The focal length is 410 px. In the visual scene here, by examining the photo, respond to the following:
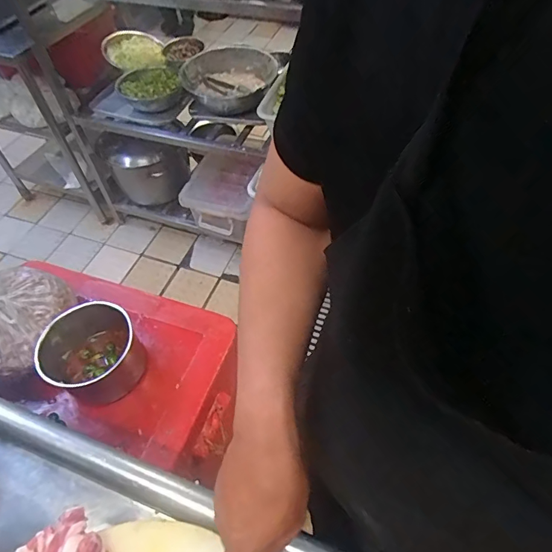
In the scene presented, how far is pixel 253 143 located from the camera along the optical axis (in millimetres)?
1663

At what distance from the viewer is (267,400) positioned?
0.37 m

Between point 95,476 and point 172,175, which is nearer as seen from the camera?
point 95,476

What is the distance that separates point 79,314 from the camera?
902mm

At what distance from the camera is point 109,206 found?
1953 mm

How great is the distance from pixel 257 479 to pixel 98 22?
1.83 m

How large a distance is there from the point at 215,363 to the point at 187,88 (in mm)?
1063

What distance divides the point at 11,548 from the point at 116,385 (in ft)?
1.25

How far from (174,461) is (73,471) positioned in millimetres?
291

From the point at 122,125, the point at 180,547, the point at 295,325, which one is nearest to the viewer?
the point at 295,325

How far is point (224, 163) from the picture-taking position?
1661 millimetres

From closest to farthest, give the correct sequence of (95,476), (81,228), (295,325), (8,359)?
(295,325) < (95,476) < (8,359) < (81,228)

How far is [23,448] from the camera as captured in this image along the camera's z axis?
59.7 centimetres

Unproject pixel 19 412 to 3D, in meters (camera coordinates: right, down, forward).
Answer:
(-0.384, 0.204, 0.617)

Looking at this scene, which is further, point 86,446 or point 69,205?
point 69,205

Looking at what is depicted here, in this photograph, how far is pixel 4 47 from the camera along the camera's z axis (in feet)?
4.42

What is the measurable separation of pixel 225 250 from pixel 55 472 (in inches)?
51.91

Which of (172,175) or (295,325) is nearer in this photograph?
(295,325)

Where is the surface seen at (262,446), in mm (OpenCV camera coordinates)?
(-12, 148, 358)

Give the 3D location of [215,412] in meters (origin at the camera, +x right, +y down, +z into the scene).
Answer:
(-0.140, 0.314, 0.947)

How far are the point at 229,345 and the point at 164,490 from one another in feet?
1.49

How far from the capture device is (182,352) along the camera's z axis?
3.171 ft

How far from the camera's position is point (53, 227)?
1.91 metres
